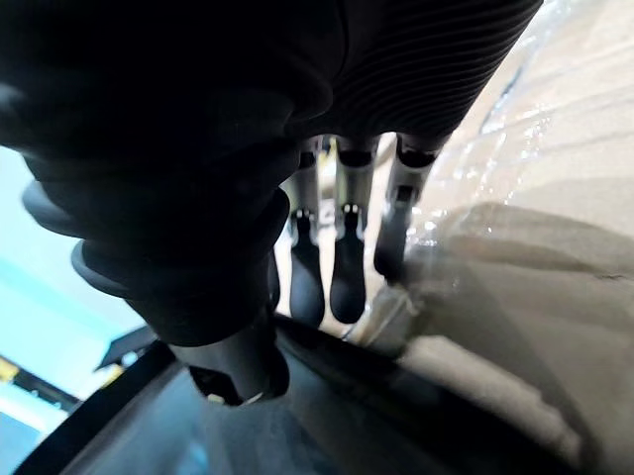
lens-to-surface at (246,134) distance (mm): 53
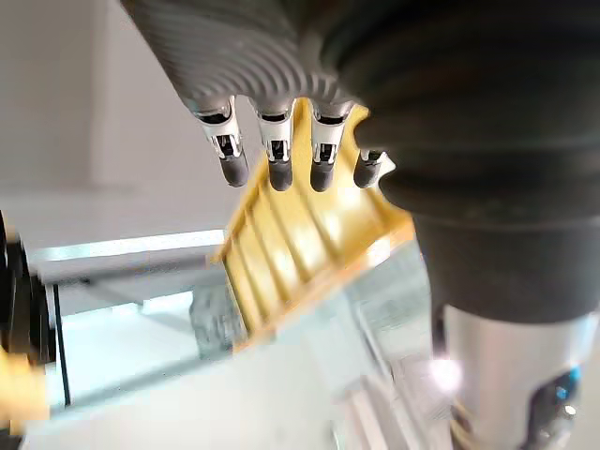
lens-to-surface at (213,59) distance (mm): 64
